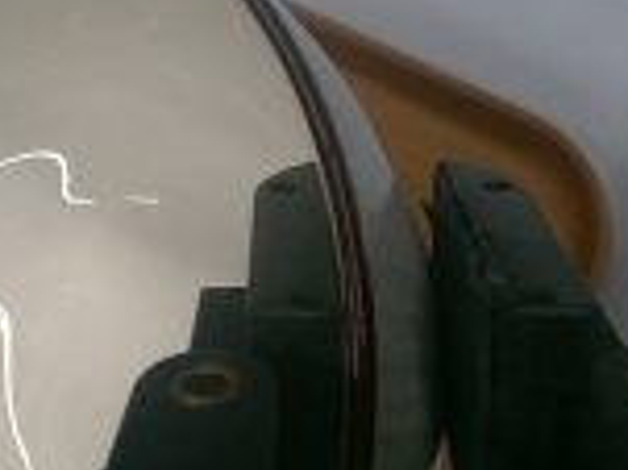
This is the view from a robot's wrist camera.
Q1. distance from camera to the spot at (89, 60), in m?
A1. Roughly 0.15 m.

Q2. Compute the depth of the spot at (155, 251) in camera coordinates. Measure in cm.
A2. About 17 cm.

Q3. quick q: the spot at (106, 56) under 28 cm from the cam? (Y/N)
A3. Y.

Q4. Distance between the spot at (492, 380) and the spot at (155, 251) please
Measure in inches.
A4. Roughly 4 in.

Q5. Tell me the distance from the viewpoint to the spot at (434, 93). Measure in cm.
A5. That's 24 cm.

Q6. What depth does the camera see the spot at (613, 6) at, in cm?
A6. It's roughly 25 cm from the lens.

